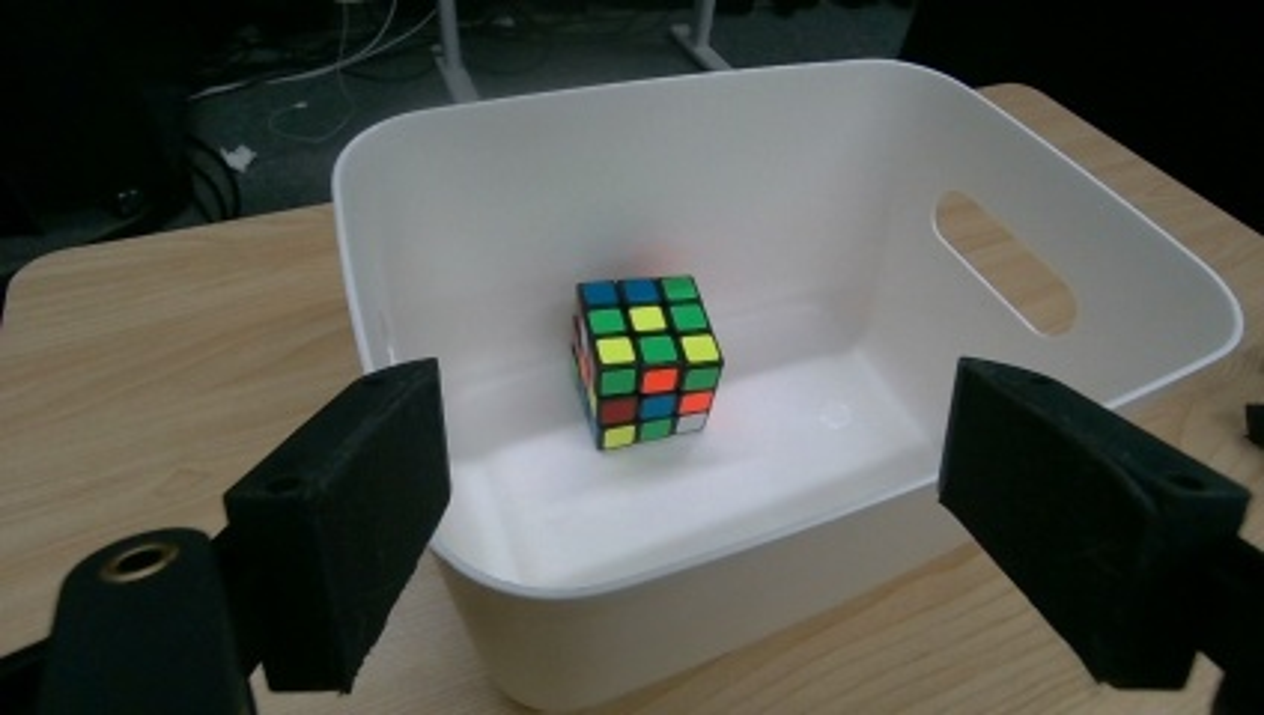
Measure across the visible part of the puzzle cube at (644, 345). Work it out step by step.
Real size: about 7.5 cm
Endpoints: (631, 282), (664, 436)
Size in the image = sqrt((664 - 631)^2 + (436 - 282)^2) = 157 px
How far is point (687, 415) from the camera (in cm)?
30.6
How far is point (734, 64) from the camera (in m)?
1.99
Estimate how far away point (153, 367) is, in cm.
32.2
